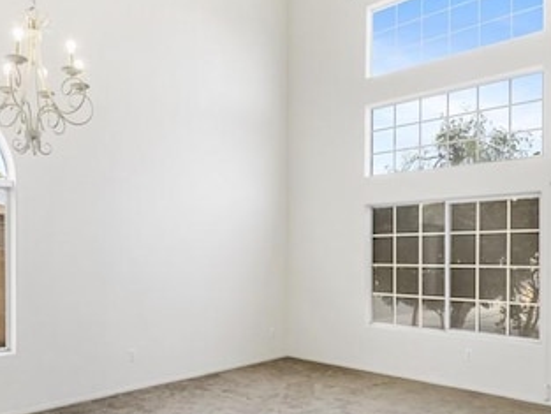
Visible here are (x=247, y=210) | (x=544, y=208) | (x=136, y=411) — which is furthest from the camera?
(x=247, y=210)

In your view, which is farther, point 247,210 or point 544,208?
point 247,210

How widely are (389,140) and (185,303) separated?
10.2ft

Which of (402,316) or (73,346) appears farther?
(402,316)

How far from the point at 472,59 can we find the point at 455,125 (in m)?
0.69

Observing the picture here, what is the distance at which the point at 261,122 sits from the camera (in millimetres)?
7080

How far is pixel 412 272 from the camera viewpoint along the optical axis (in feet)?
21.3

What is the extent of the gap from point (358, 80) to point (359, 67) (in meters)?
0.15

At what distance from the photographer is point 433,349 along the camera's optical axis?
6121 mm

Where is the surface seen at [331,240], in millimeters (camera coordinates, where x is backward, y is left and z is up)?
(-6942, -662, -449)

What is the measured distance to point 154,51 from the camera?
5693 millimetres

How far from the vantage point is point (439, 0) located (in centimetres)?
663

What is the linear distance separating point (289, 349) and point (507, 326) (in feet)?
8.67

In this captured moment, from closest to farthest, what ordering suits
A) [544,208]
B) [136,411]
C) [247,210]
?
[136,411] → [544,208] → [247,210]

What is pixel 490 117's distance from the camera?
20.0 feet

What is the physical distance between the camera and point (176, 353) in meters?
5.66

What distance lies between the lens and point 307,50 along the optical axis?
24.3 ft

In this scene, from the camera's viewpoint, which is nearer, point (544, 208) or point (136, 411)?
point (136, 411)

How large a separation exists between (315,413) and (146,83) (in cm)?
370

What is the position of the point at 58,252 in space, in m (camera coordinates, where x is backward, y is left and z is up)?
(-4.56, 2.00, -0.42)

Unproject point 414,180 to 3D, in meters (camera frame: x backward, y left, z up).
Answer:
(-6.44, -1.51, 0.27)

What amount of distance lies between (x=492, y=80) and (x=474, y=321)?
2.51 meters

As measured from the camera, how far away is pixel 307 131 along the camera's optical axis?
23.9 feet
